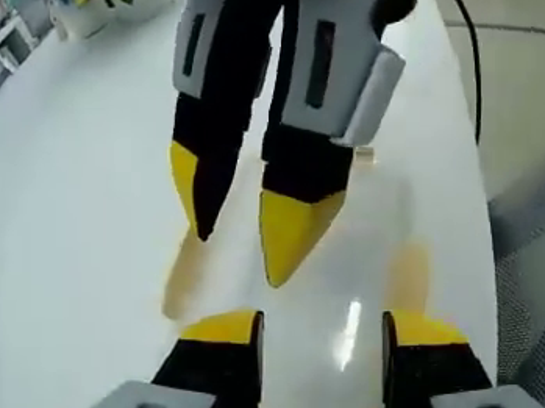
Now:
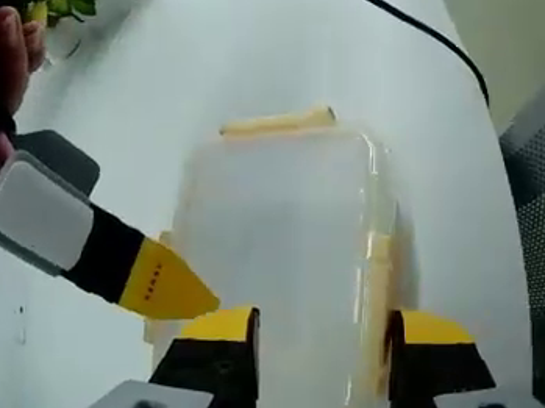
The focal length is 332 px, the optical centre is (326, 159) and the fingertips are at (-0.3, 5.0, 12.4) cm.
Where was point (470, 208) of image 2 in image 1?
[458, 251]
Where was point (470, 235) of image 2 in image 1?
[455, 273]
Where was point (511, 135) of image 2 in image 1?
[498, 201]
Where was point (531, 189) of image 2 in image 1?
[508, 246]
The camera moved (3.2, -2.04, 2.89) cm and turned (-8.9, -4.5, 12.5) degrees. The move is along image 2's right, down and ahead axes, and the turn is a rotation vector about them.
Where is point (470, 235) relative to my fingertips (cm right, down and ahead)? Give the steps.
In image 1: (455, 273)
Lens distortion: too large to triangulate
Depth ≈ 17.7 cm
Right of the camera ≈ 8.4 cm
Down from the camera ≈ 4.4 cm
From the fingertips = (right, down, depth) − fingertips = (8.4, 4.4, 17.7) − (-0.3, 5.0, 12.4) = (8.7, -0.6, 5.3) cm
Between the fingers? no
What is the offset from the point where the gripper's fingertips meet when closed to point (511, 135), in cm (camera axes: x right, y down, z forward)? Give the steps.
In image 1: (498, 201)
Lens distortion: too large to triangulate
Depth ≈ 19.1 cm
Right of the camera ≈ 12.0 cm
Down from the camera ≈ -1.6 cm
From the fingertips = (right, down, depth) − fingertips = (12.0, -1.6, 19.1) − (-0.3, 5.0, 12.4) = (12.3, -6.6, 6.7) cm
Between the fingers? no
